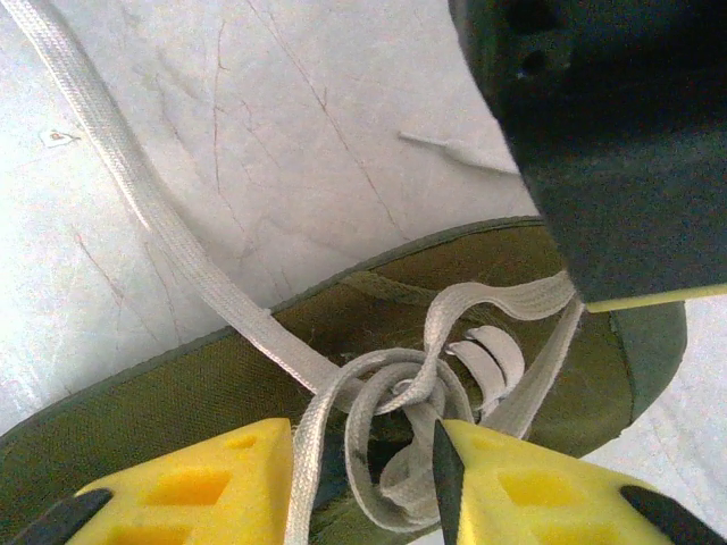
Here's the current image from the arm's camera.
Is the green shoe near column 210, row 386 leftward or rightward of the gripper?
Left.

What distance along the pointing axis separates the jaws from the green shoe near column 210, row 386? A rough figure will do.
0.03 metres.

